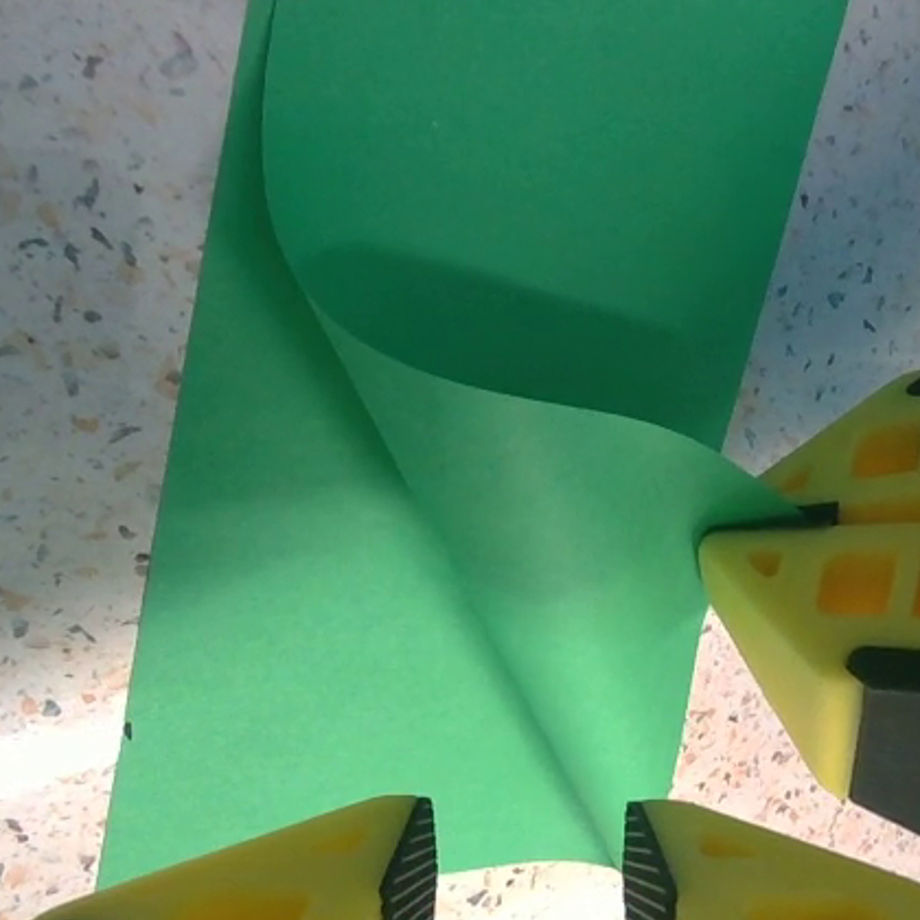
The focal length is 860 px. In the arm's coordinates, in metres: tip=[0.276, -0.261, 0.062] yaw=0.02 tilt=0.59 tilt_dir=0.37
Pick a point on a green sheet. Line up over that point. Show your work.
Green sheet: at (498, 224)
Going straight down, the gripper lands at: (360, 663)
Offset right in the picture ≈ 0.025 m
Offset up in the picture ≈ 0.067 m
Picture right, in the arm's axes = (cos(yaw), sin(yaw)) = (cos(0.02), sin(0.02)) = (1.000, 0.020)
Picture up, in the arm's axes = (-sin(yaw), cos(yaw)) = (-0.020, 1.000)
Move = offset right · picture right + offset up · picture up = 0.025 · (1.000, 0.020) + 0.067 · (-0.020, 1.000) = (0.024, 0.068) m
Goal = tip + move = (0.276, -0.261) + (0.024, 0.068) = (0.300, -0.193) m
Length of the move = √(0.024² + 0.068²) = 0.072 m
Lined up already (within 0.02 m)? 0.072 ≥ 0.02, so no
